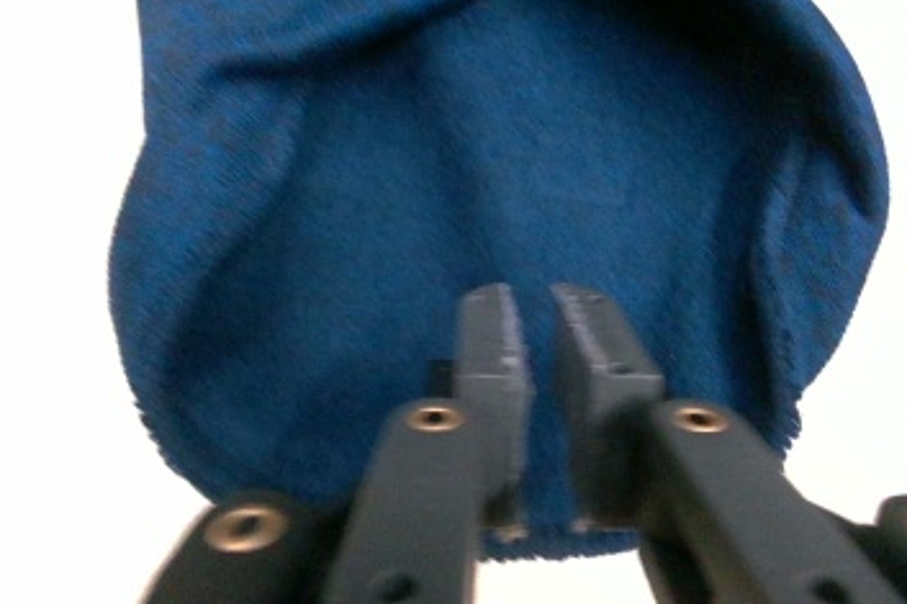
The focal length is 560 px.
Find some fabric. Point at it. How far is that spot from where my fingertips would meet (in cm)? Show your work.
Where the fingertips would meet: at (530, 332), depth ≈ 11.4 cm
Fabric: at (425, 142), depth ≈ 15.9 cm
Ahead = object depth - fingertip depth = 15.9 - 11.4 = 4.5 cm
Right of the fingertips ≈ -2.6 cm
Down from the fingertips ≈ -5.1 cm
Distance = sqrt(ahead^2 + right^2 + down^2) = sqrt(4.5^2 + (-2.6)^2 + (-5.1)^2) = 7.3 cm
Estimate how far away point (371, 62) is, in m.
0.16
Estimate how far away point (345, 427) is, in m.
0.13
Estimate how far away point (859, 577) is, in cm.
4.8
